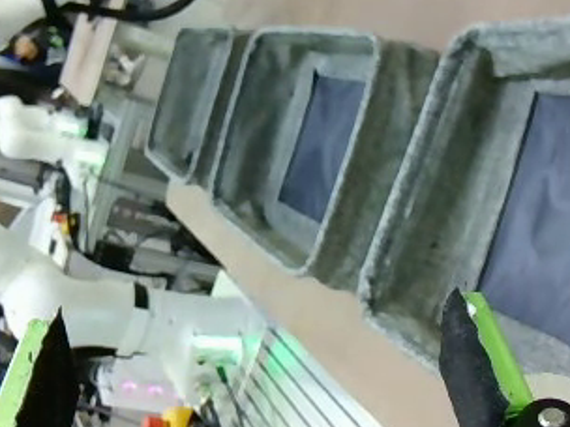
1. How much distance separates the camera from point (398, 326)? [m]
0.454m
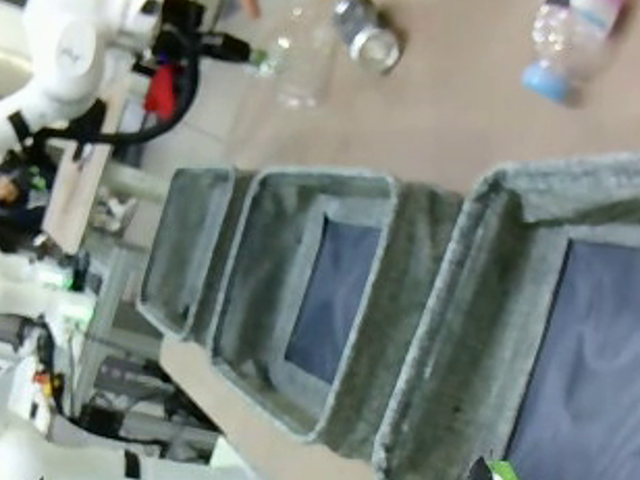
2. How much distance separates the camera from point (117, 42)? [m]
1.004m
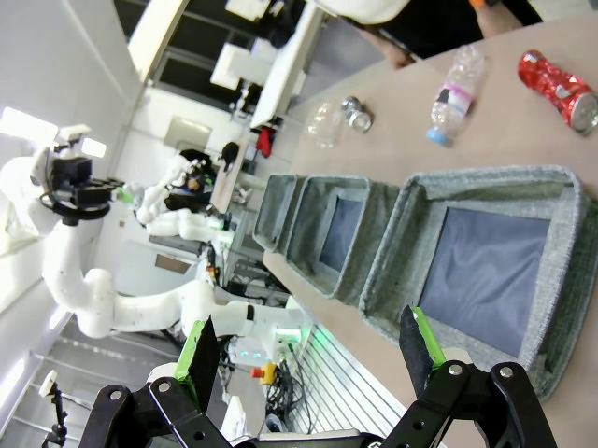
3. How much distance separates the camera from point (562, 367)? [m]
0.239m
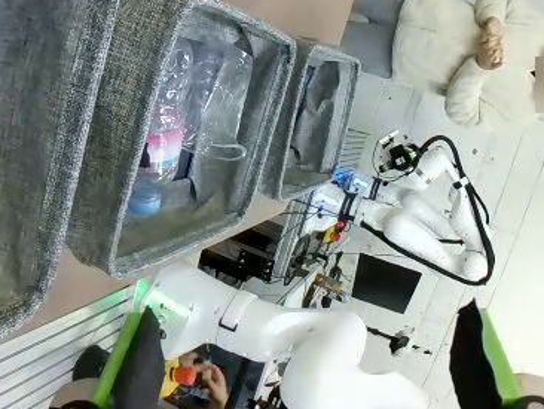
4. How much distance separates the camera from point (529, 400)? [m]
0.095m
